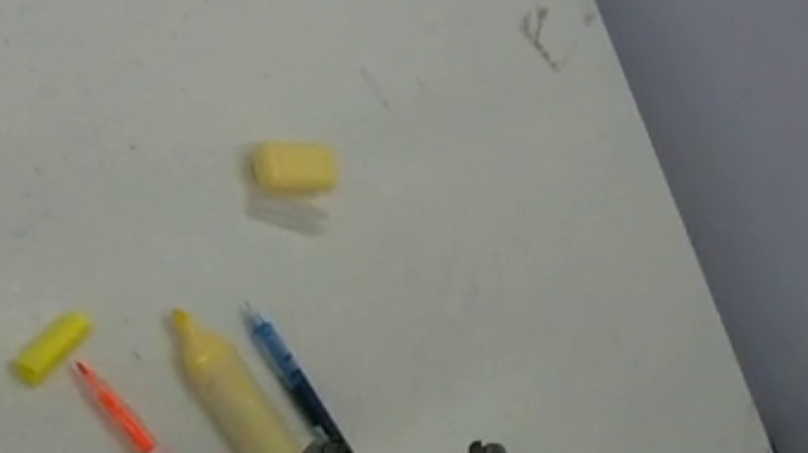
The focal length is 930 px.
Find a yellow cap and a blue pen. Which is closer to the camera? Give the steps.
Yellow cap: at (67, 330), depth ≈ 35.7 cm
Blue pen: at (270, 342), depth ≈ 42.4 cm
Depths: 35.7 < 42.4
Answer: yellow cap
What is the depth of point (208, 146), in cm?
43.2
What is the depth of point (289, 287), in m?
0.445
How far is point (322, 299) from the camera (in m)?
0.456
